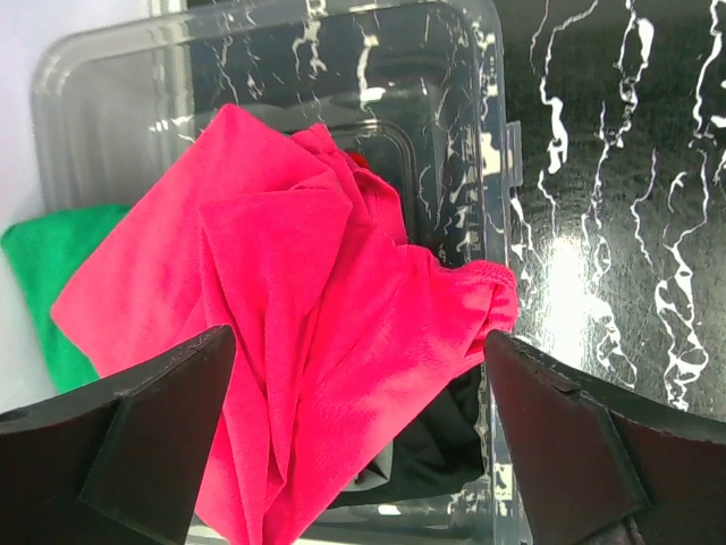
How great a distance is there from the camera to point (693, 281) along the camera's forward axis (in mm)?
313

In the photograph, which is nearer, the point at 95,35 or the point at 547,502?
the point at 547,502

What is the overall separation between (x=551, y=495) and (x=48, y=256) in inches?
12.42

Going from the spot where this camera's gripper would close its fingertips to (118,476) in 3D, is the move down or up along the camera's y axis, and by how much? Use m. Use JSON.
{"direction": "down", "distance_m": 0.017}

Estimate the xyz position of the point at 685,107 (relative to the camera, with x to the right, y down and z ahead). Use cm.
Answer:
(22.1, -11.7, 30.1)

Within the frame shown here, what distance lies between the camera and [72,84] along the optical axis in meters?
0.30

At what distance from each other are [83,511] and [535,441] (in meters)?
0.09

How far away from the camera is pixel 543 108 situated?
31.9 centimetres

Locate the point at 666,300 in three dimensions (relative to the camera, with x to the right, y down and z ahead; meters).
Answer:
(0.219, 0.017, 0.318)

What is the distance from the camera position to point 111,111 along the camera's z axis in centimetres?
34.1

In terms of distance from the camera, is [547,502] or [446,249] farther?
[446,249]

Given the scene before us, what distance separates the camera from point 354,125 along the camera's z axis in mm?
347

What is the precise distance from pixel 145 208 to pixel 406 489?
0.845ft

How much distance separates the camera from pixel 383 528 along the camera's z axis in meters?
0.36

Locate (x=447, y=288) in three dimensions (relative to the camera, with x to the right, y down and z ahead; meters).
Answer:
(0.045, 0.007, 0.242)

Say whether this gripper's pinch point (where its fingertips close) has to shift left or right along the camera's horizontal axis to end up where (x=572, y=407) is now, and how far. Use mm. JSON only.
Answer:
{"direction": "right", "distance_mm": 44}

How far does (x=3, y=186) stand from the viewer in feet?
0.91

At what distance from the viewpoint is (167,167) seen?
1.221 feet

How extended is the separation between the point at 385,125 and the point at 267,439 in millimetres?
241

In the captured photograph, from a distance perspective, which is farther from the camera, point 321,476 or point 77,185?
point 77,185

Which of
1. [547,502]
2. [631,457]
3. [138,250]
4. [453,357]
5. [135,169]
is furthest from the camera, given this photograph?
[135,169]

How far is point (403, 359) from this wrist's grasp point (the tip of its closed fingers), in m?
0.09

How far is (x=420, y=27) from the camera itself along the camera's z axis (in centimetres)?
32.9

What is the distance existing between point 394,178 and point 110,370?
0.24 metres

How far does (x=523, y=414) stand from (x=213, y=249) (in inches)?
6.66

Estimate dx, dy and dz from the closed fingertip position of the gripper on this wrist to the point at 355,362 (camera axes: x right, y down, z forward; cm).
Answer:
(-0.3, 2.6, 8.4)

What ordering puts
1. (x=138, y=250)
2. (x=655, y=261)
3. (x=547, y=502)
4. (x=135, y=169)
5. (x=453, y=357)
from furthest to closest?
(x=135, y=169) → (x=655, y=261) → (x=138, y=250) → (x=453, y=357) → (x=547, y=502)
